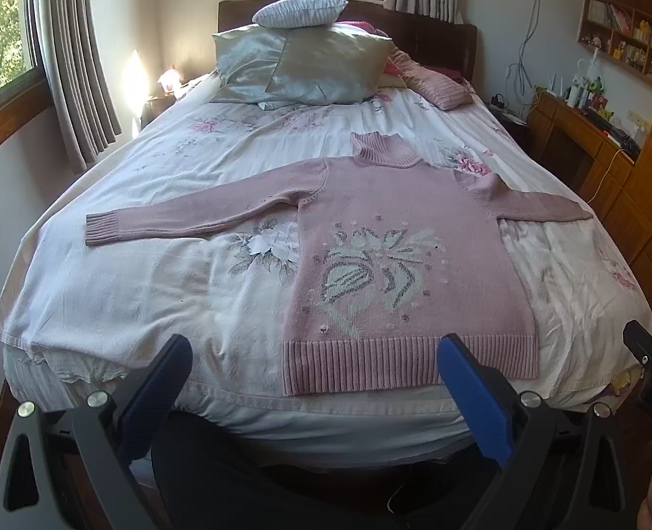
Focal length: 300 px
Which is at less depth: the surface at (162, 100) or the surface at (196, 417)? The surface at (196, 417) is nearer.
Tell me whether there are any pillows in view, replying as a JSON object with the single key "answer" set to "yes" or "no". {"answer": "yes"}
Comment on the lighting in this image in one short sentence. Soft daylight lights the room, with a small lamp glowing in the far left corner.
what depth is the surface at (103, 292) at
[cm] About 38.9 cm from the camera.
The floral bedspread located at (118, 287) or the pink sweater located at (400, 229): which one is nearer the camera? Closer: the floral bedspread
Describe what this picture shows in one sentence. A pink knitted sweater with a floral design is laid out on a bed with a white flowered cover, with gripper arms visible at the bottom of the view.
